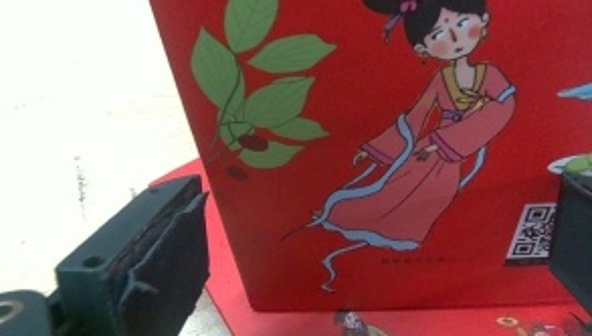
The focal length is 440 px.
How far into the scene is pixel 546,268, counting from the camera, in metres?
~0.100 metres.
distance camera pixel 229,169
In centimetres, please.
~9.0 centimetres.
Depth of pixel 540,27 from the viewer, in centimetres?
~6.7 centimetres.
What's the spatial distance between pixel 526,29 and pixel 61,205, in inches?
~7.7 inches.
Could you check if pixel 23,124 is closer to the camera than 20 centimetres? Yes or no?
No.
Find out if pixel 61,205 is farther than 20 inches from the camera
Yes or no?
No.
